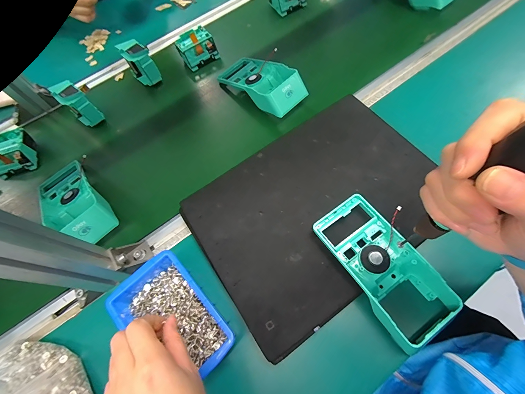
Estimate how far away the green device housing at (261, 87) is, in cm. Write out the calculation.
Edge pixels: (236, 61), (299, 103)
Physical size: about 14.6 cm
Apparent size = sqrt((299 - 236)^2 + (103 - 61)^2) = 76 px
Focal length: about 260 px
Distance from the camera = focal length * physical size / apparent size = 260 * 14.6 / 76 = 49.9 cm
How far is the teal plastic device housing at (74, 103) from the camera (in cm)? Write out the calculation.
Edge pixels: (55, 84), (99, 124)
Physical size: about 11.6 cm
Apparent size = sqrt((99 - 55)^2 + (124 - 84)^2) = 59 px
Distance from the camera = focal length * physical size / apparent size = 260 * 11.6 / 59 = 51.1 cm
